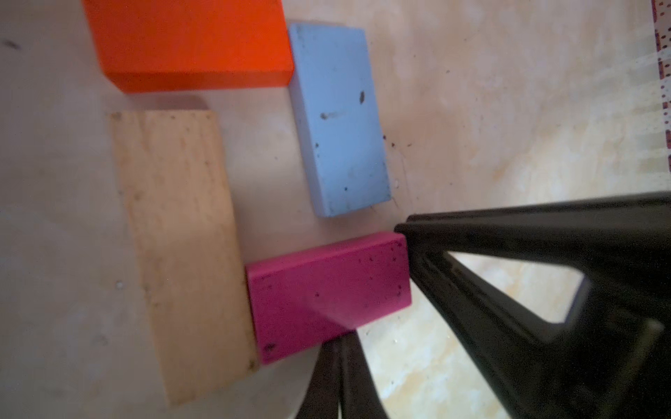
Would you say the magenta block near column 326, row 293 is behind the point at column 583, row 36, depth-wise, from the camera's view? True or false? false
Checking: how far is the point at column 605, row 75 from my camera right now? 19.5 centimetres
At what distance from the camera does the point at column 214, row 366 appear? 6.8 centimetres
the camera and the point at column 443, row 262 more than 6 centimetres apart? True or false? true
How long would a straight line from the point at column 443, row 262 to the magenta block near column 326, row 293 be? 4.6 centimetres
